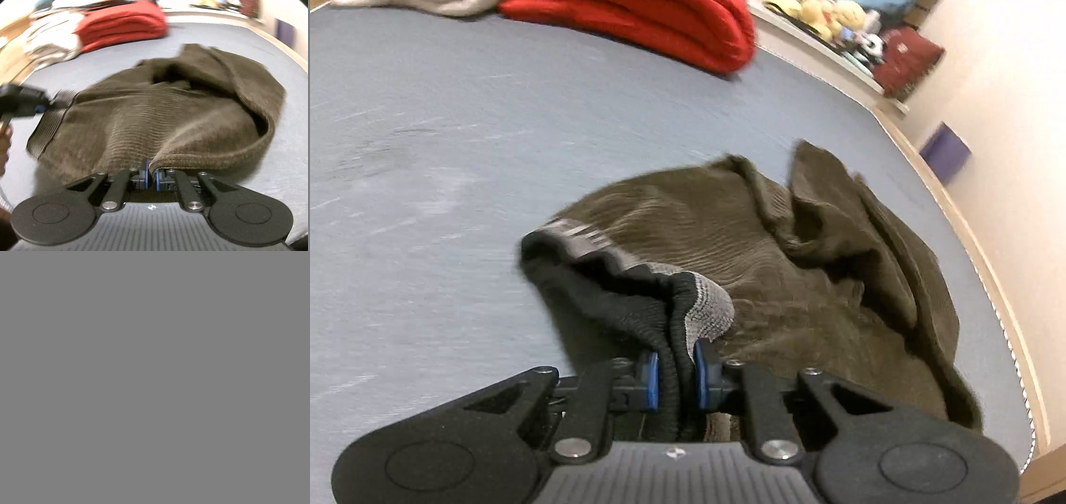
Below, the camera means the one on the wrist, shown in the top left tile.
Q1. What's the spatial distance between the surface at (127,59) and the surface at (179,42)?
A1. 30.7 cm

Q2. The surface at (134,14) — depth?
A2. 61.1 cm

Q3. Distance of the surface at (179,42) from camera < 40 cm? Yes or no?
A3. no

